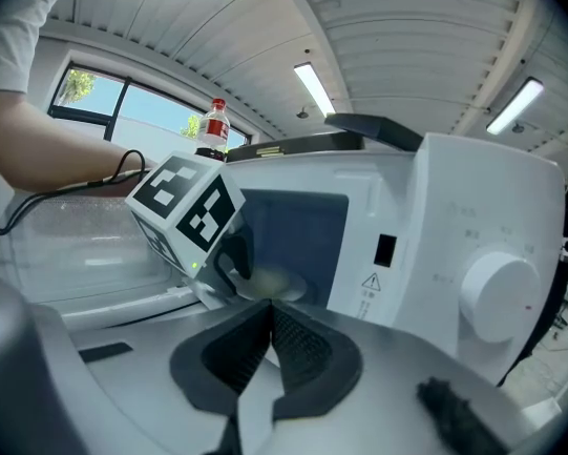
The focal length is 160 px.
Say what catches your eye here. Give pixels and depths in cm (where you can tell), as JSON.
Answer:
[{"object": "microwave door", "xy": [72, 252]}, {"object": "cube", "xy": [187, 207], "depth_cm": 9.6}, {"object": "plate", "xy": [274, 287]}]

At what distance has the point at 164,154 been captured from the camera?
200.2 cm

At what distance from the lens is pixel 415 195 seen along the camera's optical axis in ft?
0.248

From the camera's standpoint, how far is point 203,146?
248 millimetres

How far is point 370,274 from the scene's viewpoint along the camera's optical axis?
106mm

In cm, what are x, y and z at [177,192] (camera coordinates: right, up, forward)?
(-7.6, 2.5, 9.9)

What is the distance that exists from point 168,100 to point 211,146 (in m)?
2.920

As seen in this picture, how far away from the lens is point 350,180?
111 mm

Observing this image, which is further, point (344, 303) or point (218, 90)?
point (218, 90)

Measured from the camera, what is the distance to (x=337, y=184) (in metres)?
0.117

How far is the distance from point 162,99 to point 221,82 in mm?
981

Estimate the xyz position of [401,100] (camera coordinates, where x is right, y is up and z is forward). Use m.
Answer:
(1.749, 1.818, 1.644)

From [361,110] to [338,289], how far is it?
122.84 inches

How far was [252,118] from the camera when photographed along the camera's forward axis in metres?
2.754

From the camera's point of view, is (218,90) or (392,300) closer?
(392,300)

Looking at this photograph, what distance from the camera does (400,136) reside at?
0.080m

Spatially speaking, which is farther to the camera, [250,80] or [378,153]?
[250,80]

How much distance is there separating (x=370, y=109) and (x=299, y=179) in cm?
304.2
